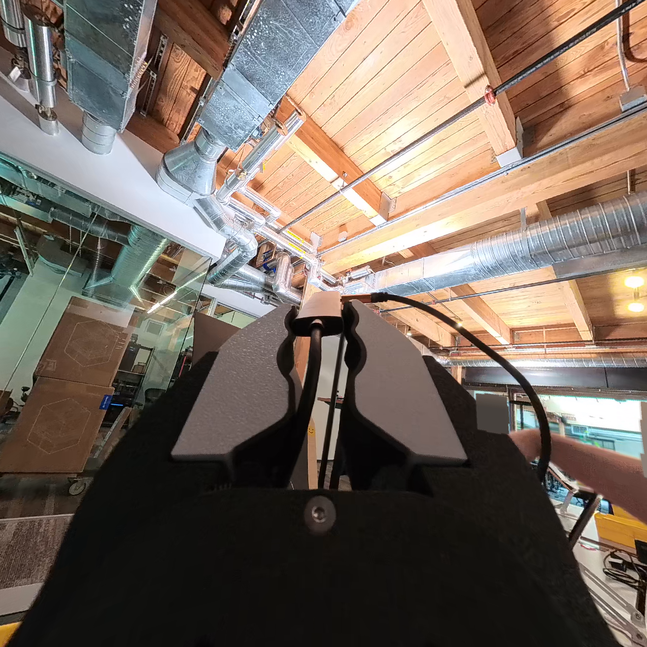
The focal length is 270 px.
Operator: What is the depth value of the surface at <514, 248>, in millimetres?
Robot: The depth is 2333 mm.
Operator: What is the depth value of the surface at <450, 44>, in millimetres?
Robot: The depth is 1562 mm.
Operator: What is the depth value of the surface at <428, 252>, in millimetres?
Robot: The depth is 3639 mm.
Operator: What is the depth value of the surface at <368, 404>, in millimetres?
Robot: The depth is 75 mm.
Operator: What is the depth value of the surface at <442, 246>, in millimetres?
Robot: The depth is 3741 mm.
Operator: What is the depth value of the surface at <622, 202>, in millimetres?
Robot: The depth is 1874 mm.
